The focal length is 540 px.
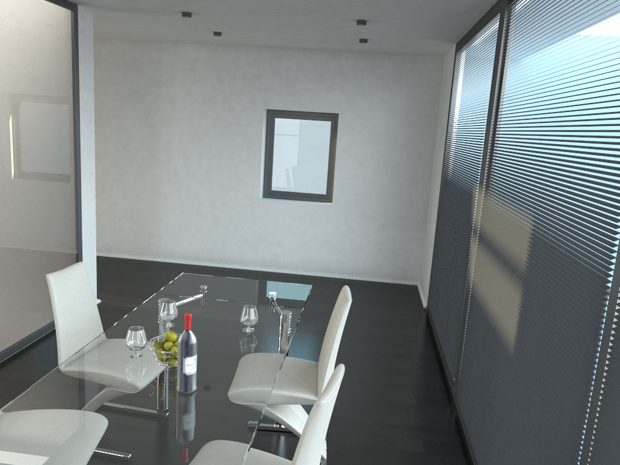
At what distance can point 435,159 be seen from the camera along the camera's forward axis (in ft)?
20.0

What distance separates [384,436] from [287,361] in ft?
2.58

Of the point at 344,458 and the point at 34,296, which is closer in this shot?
the point at 344,458

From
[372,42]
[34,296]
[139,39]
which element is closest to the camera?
[34,296]

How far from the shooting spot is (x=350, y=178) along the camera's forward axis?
647 centimetres

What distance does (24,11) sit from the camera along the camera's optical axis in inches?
152

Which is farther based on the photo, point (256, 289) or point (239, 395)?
point (256, 289)

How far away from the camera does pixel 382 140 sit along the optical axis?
6338 millimetres

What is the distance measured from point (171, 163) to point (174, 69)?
3.67 ft

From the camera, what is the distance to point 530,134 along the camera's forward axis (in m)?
2.51

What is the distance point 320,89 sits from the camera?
248 inches

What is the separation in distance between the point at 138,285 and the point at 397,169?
10.6ft

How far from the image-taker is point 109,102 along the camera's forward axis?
21.7 ft

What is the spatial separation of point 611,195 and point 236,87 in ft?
17.5

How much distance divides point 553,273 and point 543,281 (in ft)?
0.35

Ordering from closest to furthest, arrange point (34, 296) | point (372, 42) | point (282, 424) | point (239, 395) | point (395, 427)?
point (239, 395) < point (282, 424) < point (395, 427) < point (34, 296) < point (372, 42)

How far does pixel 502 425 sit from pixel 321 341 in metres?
2.27

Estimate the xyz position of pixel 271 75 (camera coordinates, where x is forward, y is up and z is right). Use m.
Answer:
(6.34, 1.86, -0.45)

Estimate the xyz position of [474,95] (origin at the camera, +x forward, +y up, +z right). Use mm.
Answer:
(4093, 1045, 1253)

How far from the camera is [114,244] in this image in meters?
6.97

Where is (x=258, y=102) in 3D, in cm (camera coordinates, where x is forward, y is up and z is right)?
(642, 156, -61)

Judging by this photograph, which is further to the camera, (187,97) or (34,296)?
(187,97)

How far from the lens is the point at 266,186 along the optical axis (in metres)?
6.80
